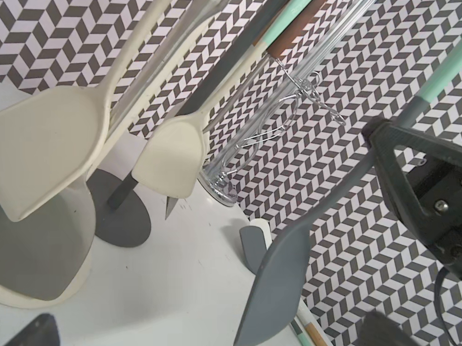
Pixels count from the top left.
### Does the end effector need a leftward or rightward shift to align with the spatula @ (270, 308)?
right

### How far forward is the spatula @ (270, 308), measured from the fingertips along where the gripper points? [centimeters] Roughly is fine. Just the number.
10

